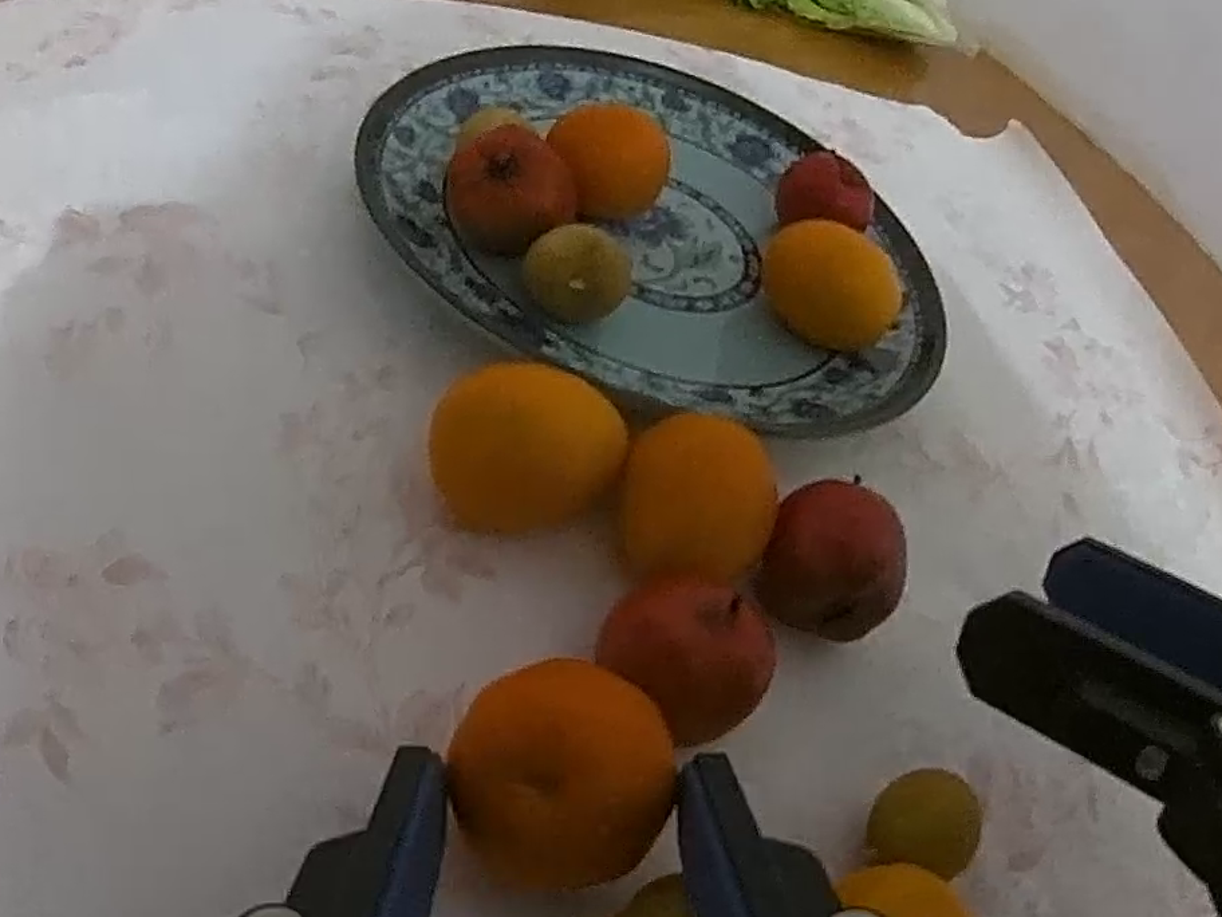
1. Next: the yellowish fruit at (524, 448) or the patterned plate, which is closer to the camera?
The nearer one is the yellowish fruit.
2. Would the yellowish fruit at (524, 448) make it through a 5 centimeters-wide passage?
Yes
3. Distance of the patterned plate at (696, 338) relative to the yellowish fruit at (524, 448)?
That's roughly 8.0 centimeters.
